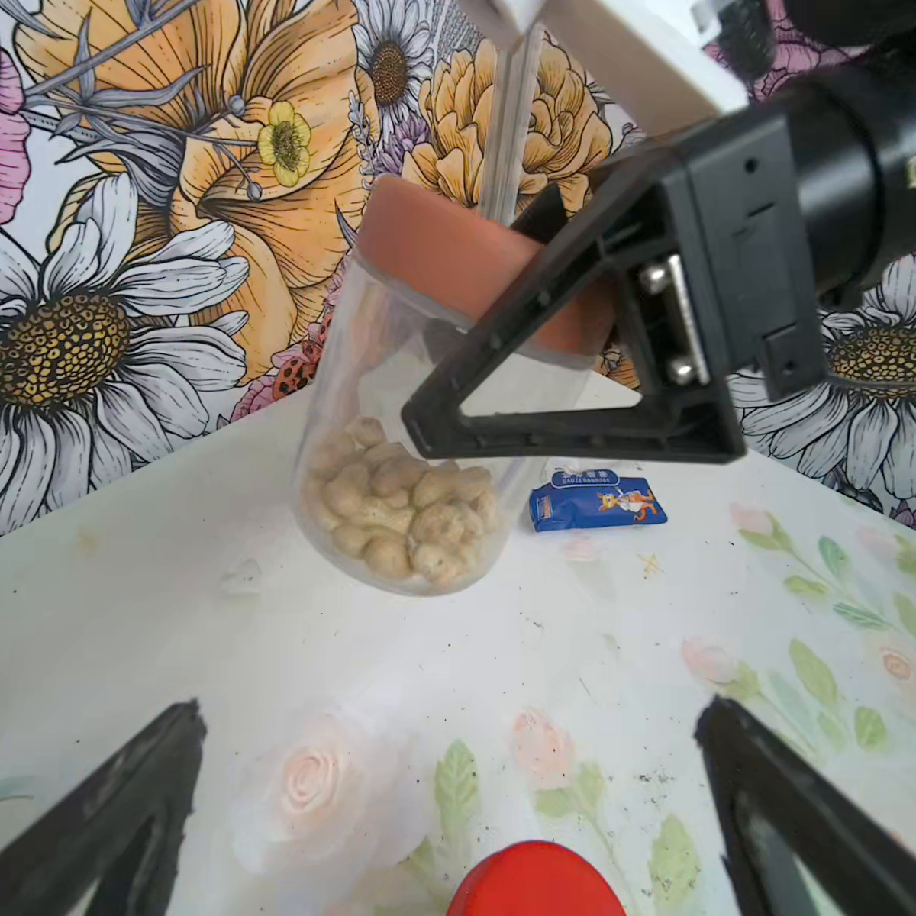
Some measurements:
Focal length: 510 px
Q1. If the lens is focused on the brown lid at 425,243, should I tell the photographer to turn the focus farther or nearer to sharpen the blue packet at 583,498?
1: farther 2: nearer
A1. 1

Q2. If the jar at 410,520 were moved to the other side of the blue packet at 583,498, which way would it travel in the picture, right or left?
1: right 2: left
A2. 1

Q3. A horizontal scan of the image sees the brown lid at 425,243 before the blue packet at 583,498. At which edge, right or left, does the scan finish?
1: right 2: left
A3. 1

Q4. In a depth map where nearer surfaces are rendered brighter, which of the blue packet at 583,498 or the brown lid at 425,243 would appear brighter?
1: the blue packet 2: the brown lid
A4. 2

